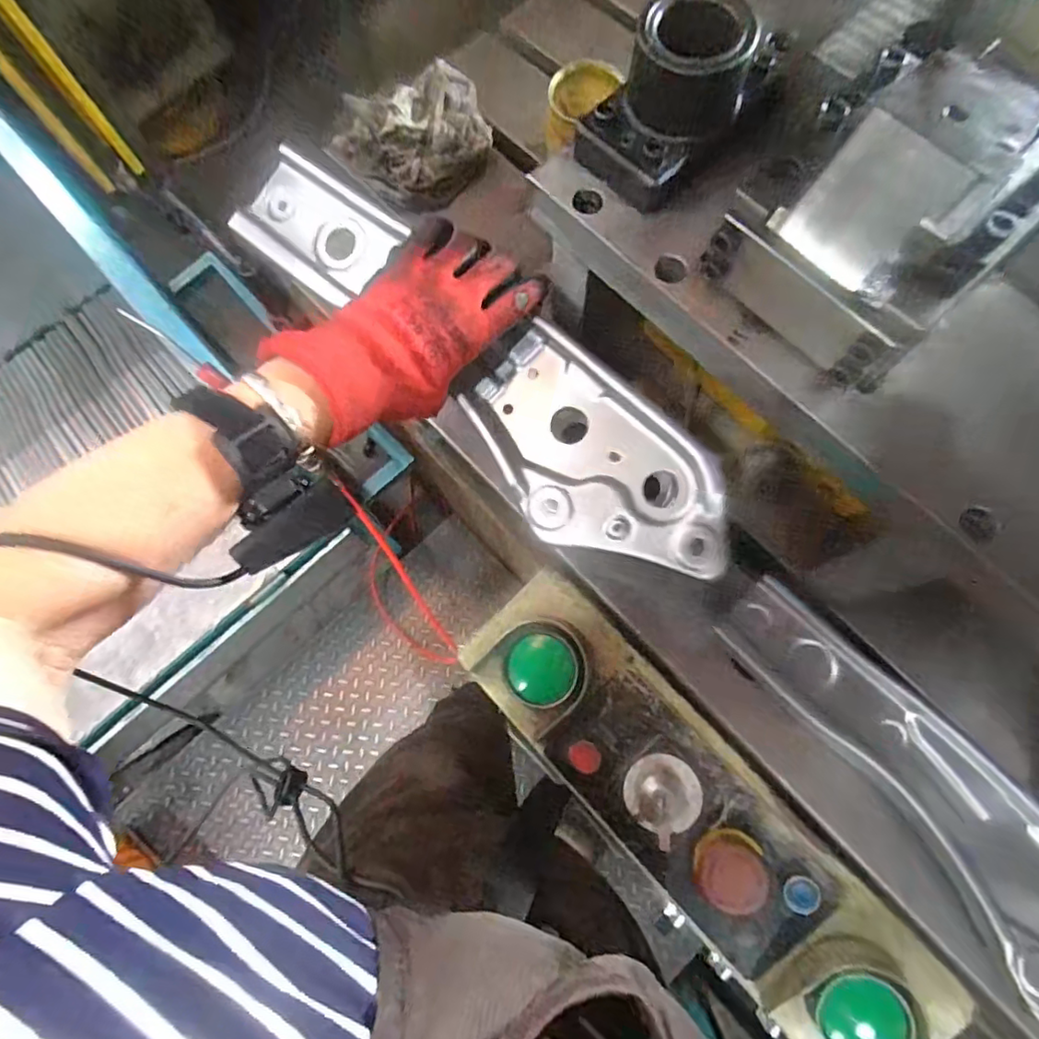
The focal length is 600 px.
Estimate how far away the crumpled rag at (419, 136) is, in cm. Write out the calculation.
Edge pixels: (325, 148), (476, 90)
Physical size ~ 18.6 cm
Size in pixels = sqrt((476 - 325)**2 + (148 - 90)**2) = 162 px
Depth = focal length * physical size / size in pixels = 600 * 18.6 / 162 = 68.9 cm
